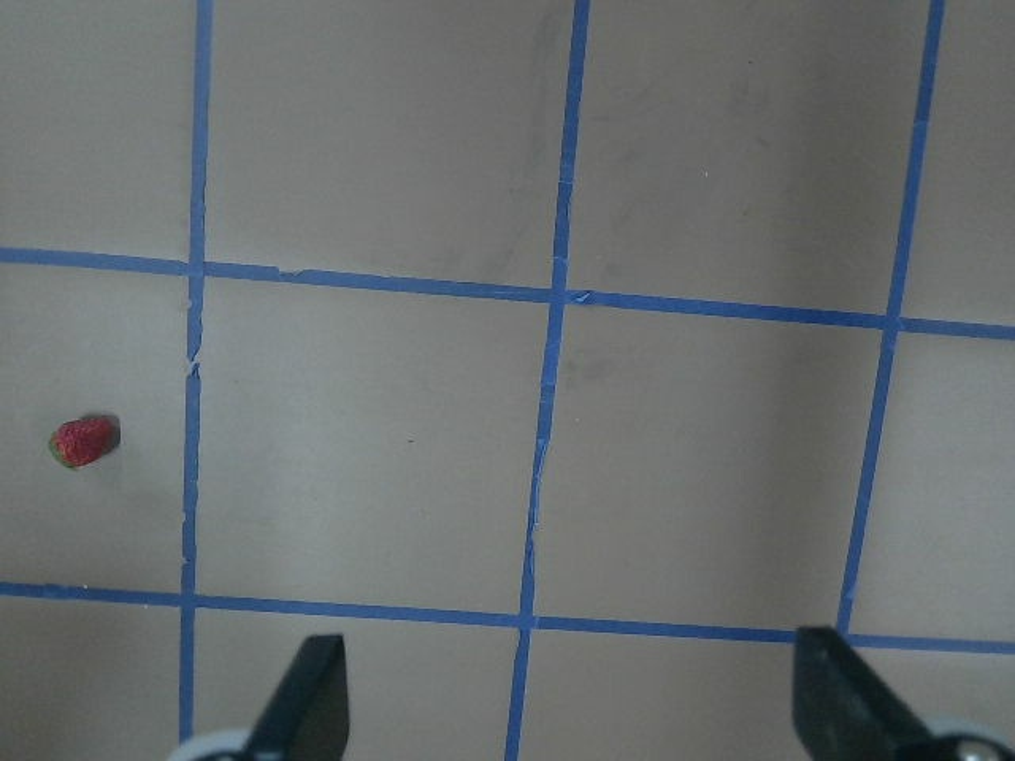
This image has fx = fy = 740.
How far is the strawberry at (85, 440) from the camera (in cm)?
50.5
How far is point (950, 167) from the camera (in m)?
0.50
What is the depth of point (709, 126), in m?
0.49
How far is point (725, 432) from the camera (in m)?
0.52
